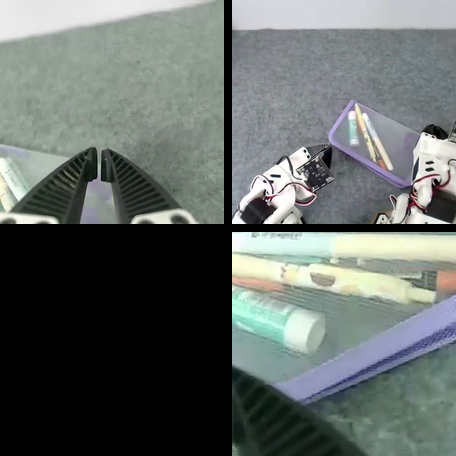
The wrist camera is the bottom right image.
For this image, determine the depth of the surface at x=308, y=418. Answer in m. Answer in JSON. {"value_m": 0.110}
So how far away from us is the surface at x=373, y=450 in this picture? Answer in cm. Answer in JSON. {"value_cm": 23.5}
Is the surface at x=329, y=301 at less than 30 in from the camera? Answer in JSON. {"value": true}
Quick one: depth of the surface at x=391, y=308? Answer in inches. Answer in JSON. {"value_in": 10.3}
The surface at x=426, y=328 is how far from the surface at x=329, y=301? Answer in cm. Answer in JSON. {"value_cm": 5.3}
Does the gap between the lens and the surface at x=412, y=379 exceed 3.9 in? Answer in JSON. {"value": true}
